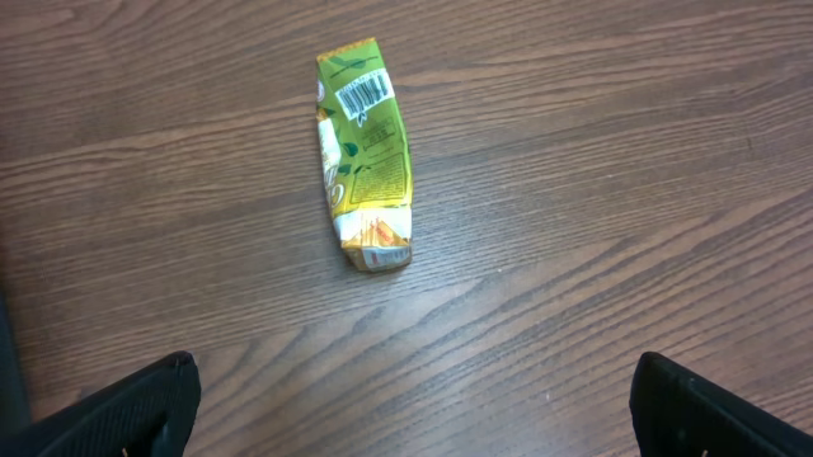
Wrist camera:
Does pointing the jaws straight at the green packet require an upward or a downward shift in the gripper camera image? Up
Does pointing the jaws straight at the barcode @ (369, 89) require an upward or a downward shift in the gripper camera image? Up
what's the side-to-side gap from the fingers to the barcode @ (369, 89)
Give it in inches. Left by 0.9 inches
Give the horizontal offset in the image from the fingertips to the green packet. Give it in inches. Left by 1.0 inches
How much reach is still needed along the approach axis to get level with the barcode @ (369, 89)? Give it in inches. 7.1 inches
Measured only along the gripper's pointing direction, how far away from the fingertips is the green packet? Give it in inches. 6.6 inches
